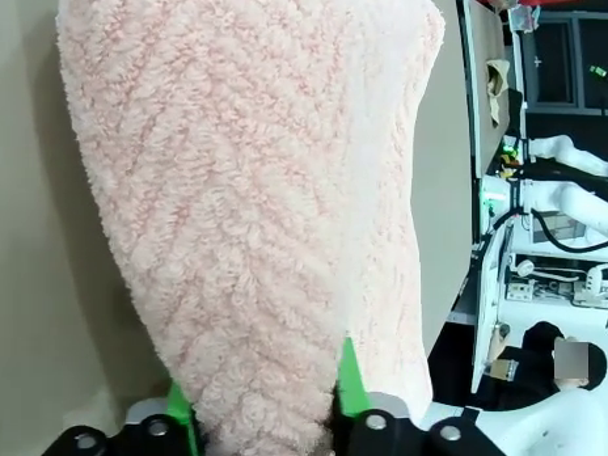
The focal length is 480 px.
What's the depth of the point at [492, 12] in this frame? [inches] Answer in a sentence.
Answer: I'd estimate 70.0 inches.
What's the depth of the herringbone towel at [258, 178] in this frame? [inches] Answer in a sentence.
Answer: I'd estimate 3.9 inches.
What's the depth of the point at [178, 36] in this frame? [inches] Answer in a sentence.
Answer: I'd estimate 3.5 inches.
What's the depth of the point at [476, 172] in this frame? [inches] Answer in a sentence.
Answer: I'd estimate 59.4 inches.
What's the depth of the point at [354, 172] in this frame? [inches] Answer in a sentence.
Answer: I'd estimate 4.3 inches.
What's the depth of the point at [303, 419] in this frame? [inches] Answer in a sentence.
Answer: I'd estimate 4.4 inches.
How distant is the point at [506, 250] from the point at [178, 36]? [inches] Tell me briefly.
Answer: About 87.6 inches apart.
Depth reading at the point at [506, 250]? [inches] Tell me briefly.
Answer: Approximately 82.1 inches.
